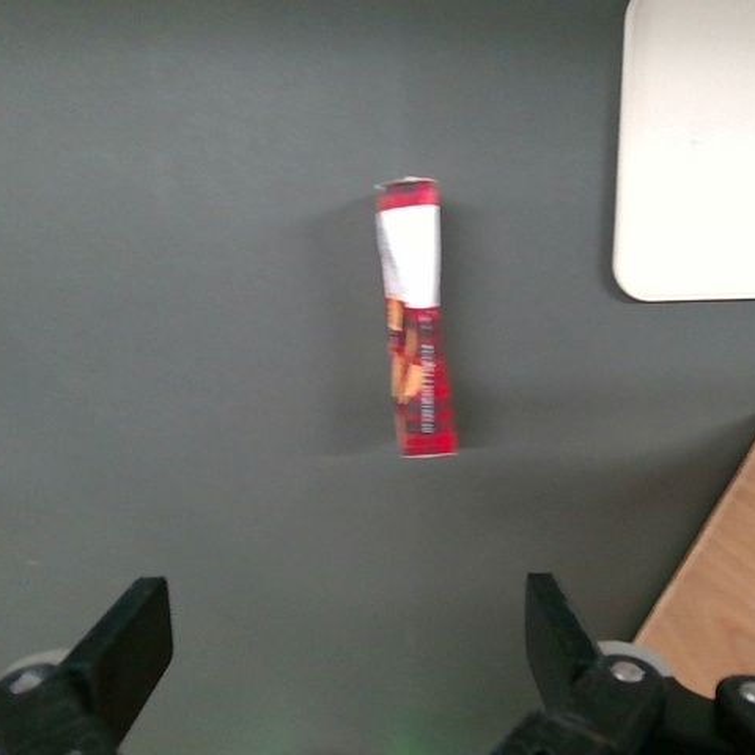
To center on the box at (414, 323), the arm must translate right.
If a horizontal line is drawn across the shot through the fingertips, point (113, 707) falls below it.
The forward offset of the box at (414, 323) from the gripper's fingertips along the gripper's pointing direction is 302 mm.
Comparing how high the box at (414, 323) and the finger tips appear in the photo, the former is higher.
